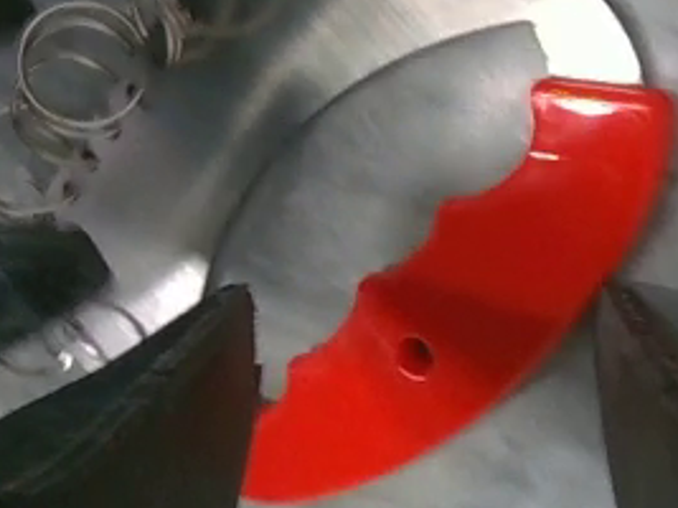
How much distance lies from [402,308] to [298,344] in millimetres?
30

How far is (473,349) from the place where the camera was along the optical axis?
0.159 m

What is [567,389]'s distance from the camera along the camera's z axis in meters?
0.157

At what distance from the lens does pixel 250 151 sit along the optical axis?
0.181 m

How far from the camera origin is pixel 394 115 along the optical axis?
6.31 inches

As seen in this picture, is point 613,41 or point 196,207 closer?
point 613,41

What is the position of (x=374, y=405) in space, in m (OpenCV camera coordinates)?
(0.006, 0.026, 0.174)

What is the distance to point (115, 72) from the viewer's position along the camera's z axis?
7.61 inches

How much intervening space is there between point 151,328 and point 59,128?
44 millimetres

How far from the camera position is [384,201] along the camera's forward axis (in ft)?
0.548

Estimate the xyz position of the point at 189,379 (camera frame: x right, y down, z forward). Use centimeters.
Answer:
(-1.6, 1.4, 11.4)

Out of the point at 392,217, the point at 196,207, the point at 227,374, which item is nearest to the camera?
the point at 227,374

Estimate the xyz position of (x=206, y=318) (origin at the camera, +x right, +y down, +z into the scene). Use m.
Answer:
(-0.017, 0.008, 0.131)

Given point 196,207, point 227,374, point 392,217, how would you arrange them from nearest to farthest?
point 227,374
point 392,217
point 196,207

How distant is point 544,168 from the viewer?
0.473ft

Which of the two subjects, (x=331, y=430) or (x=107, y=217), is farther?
(x=107, y=217)

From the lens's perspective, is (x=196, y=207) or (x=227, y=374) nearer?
(x=227, y=374)

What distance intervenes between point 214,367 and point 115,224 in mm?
87

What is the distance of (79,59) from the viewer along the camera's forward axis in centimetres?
19.8

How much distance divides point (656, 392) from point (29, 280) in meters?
0.092

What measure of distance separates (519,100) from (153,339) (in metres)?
0.063

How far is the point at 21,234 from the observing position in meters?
0.151

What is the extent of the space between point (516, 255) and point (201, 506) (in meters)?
0.059
